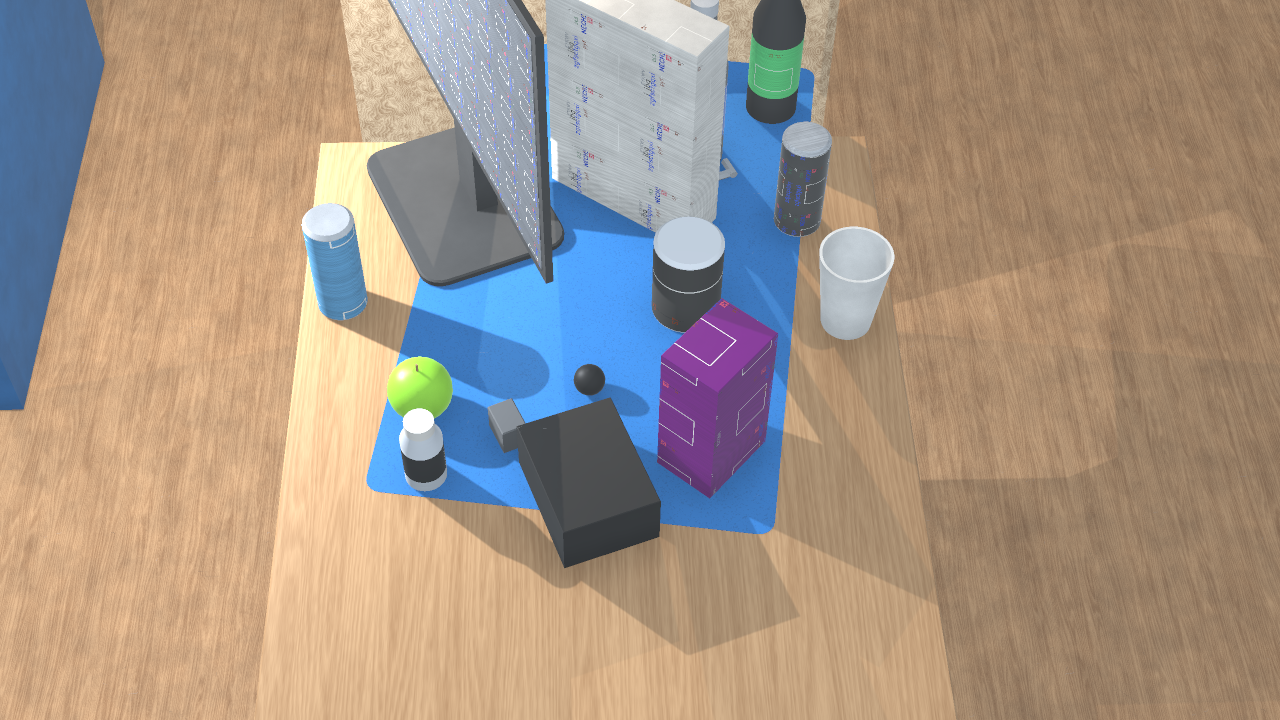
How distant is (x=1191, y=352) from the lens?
9.316ft

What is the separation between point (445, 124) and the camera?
2.459 metres

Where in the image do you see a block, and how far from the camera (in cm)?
[505,423], 173.3 cm

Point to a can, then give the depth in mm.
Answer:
[802, 178], 1861 mm

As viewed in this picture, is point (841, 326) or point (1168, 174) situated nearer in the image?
point (841, 326)

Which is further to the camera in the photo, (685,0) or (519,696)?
(685,0)

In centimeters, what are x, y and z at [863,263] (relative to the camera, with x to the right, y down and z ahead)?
(23.7, -10.2, 183.4)

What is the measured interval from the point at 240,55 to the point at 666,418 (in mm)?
1863

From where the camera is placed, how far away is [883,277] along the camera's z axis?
176.6 cm

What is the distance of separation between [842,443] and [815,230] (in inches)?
11.33

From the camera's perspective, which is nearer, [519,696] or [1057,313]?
[519,696]

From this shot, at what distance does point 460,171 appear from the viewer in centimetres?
195.6

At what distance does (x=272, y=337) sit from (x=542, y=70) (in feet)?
4.762

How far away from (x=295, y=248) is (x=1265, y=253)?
1.663 meters

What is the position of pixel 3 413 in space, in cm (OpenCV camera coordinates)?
(-100.4, 8.4, 273.1)

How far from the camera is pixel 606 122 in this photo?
6.097 feet

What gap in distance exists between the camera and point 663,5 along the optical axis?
174.9 cm

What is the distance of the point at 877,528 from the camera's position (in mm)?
1703

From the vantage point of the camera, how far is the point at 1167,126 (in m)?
3.166
